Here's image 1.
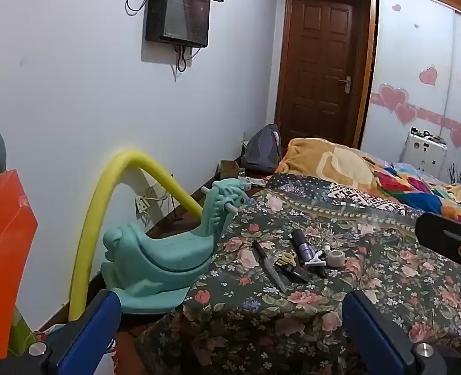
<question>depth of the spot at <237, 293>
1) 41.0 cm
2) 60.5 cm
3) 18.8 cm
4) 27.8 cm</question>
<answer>1) 41.0 cm</answer>
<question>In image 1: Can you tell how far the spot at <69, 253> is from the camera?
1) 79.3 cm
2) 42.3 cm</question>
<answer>1) 79.3 cm</answer>
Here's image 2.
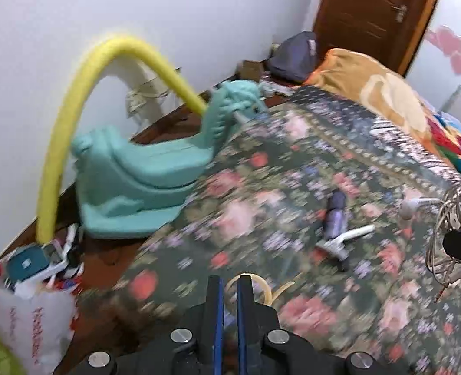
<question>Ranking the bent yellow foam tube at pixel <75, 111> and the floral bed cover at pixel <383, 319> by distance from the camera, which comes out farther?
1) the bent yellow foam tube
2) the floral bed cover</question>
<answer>1) the bent yellow foam tube</answer>
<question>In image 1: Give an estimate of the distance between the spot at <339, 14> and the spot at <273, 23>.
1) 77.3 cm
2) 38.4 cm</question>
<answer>1) 77.3 cm</answer>
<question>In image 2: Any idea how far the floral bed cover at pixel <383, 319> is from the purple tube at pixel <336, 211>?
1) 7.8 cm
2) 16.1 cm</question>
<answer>2) 16.1 cm</answer>
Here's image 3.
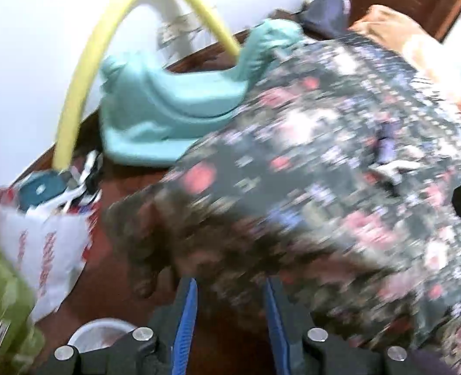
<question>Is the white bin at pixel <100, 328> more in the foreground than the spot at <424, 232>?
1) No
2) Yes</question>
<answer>1) No</answer>
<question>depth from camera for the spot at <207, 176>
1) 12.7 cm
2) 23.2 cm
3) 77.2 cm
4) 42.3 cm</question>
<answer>2) 23.2 cm</answer>
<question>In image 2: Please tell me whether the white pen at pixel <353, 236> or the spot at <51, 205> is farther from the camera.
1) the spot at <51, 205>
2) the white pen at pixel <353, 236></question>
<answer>1) the spot at <51, 205></answer>
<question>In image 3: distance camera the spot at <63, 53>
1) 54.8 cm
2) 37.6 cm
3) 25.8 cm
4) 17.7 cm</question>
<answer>1) 54.8 cm</answer>
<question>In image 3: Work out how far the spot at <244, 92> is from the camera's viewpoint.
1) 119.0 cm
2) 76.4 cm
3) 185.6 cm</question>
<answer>2) 76.4 cm</answer>
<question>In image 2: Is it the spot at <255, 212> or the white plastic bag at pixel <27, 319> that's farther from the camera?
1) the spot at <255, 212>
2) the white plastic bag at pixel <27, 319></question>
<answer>2) the white plastic bag at pixel <27, 319></answer>
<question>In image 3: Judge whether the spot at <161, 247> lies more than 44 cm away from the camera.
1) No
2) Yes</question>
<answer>1) No</answer>
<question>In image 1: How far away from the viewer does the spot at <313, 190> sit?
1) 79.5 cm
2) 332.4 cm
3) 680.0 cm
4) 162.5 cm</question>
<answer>1) 79.5 cm</answer>
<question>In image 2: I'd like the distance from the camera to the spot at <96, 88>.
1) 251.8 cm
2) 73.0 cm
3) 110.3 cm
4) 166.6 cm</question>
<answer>2) 73.0 cm</answer>
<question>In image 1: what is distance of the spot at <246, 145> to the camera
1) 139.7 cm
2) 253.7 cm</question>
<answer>2) 253.7 cm</answer>
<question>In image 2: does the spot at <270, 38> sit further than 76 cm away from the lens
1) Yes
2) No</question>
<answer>1) Yes</answer>
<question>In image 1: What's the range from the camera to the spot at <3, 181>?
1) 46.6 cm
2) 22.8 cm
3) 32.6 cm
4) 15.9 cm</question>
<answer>2) 22.8 cm</answer>
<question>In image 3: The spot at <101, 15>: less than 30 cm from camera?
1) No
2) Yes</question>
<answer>1) No</answer>
